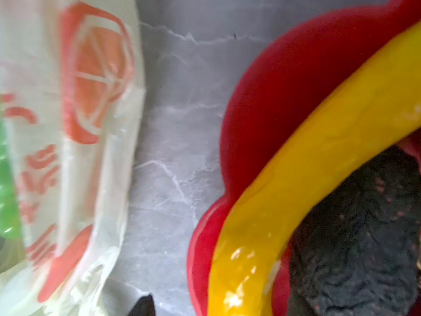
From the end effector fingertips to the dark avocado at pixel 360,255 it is 58 mm.
